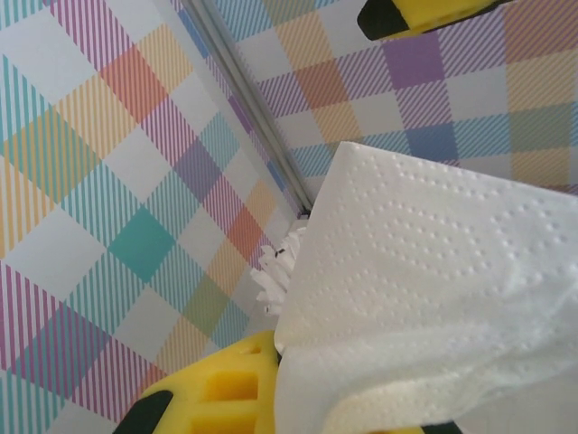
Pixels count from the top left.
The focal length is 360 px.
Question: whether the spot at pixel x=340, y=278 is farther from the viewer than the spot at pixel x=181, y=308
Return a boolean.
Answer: False

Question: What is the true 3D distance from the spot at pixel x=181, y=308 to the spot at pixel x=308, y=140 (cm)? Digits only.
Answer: 45.3

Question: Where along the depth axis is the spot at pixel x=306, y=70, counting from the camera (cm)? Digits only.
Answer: 68.5

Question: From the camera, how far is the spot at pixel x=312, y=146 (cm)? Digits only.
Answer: 81.9

